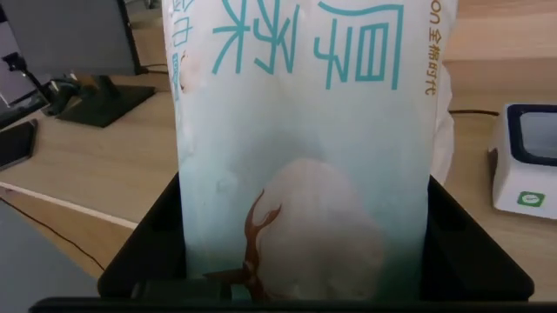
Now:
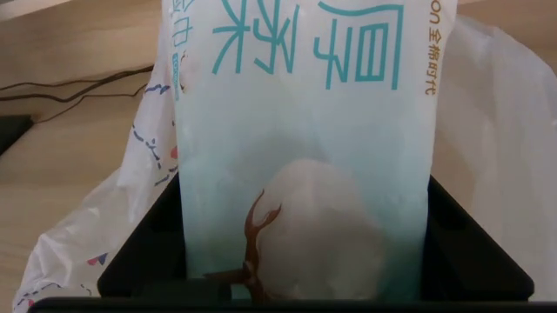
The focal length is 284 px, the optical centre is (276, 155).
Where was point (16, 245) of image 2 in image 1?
[147, 153]
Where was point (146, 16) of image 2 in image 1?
hidden
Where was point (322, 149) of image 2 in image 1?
moved
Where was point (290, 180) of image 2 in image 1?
moved
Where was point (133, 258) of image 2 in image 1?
on the gripper
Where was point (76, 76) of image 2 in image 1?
hidden
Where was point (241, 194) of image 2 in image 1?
moved
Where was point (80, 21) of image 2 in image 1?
hidden
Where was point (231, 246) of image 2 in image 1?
moved
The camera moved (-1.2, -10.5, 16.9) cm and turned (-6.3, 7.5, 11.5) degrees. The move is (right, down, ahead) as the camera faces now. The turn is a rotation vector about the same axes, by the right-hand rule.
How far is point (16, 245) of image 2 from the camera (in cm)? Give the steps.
Match in image 1: (147, 153)
Lens distortion: small
Corrected for the turn = (147, 153) rotated by (6.3, -7.5, -11.5) degrees = (98, 152)
Shift in y = 152 - 245 = -93 px
Pixels from centre = 152 - 155 = -3 px
Depth = (focal length · move down - pixels from centre · move ahead) / shift = (284 · (-10.5) - (-3) · 16.9) / (-93) = (-2982 - (-50.7)) / (-93) = -2931.3 / (-93) = 31.5 cm
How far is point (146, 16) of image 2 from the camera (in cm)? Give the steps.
Match in image 1: hidden, so can't triangulate
Depth by eye ≈ 44.6 cm
